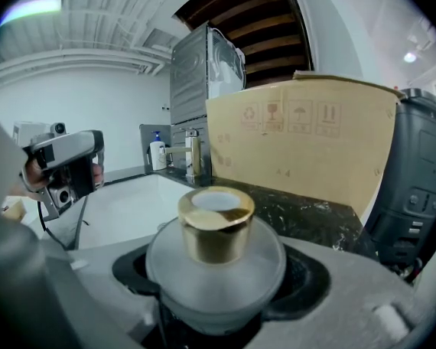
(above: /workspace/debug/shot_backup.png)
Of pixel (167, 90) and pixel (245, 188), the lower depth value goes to pixel (245, 188).
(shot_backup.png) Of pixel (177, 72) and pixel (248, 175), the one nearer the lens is pixel (248, 175).
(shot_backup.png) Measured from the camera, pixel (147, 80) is 176.1 cm away.
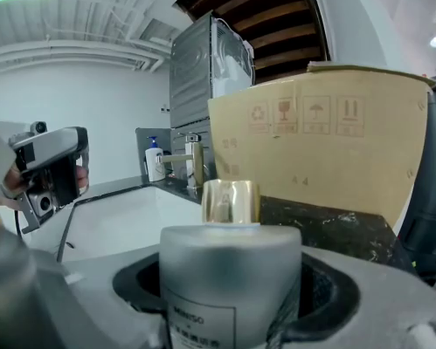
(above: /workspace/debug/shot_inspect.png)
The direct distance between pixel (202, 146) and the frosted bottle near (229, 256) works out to 38.8 cm.
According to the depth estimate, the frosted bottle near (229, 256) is 6.2 cm from the camera.
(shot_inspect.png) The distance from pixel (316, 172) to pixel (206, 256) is 25.7 cm.
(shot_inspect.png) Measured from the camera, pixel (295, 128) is 21.9 cm away.
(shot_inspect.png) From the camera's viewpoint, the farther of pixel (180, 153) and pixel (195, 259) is pixel (180, 153).
